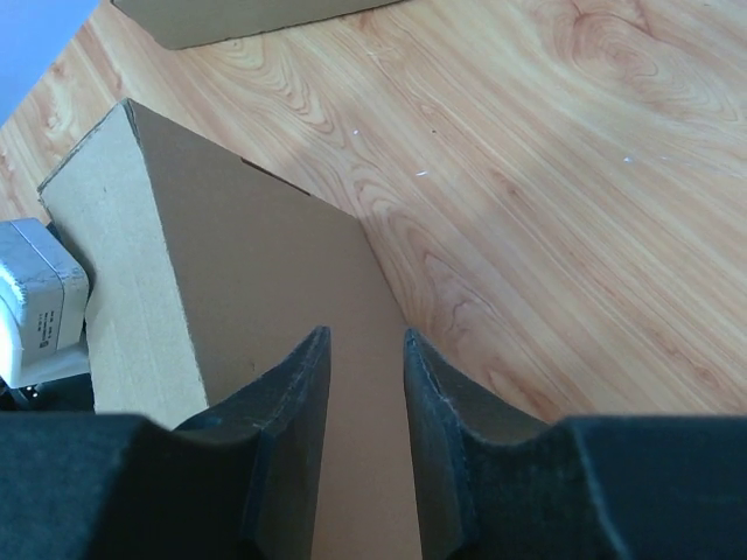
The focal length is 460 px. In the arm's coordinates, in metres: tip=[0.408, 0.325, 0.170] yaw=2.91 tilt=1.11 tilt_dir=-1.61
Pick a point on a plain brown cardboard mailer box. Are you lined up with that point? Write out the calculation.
Plain brown cardboard mailer box: at (216, 263)
Going straight down, the gripper lands at: (444, 355)
Error right in the picture ≈ -0.046 m
Error up in the picture ≈ 0.026 m
Picture right, in the arm's axes = (cos(yaw), sin(yaw)) = (cos(2.91), sin(2.91)) = (-0.973, 0.230)
Picture up, in the arm's axes = (-sin(yaw), cos(yaw)) = (-0.230, -0.973)
Move = error right × picture right + error up × picture up = -0.046 × (-0.973, 0.230) + 0.026 × (-0.230, -0.973) = (0.039, -0.036) m
Goal = tip + move = (0.408, 0.325) + (0.039, -0.036) = (0.447, 0.289) m
Distance to move = √(0.039² + (-0.036)²) = 0.053 m
Lined up (within 0.02 m)? 0.053 ≥ 0.02, so no
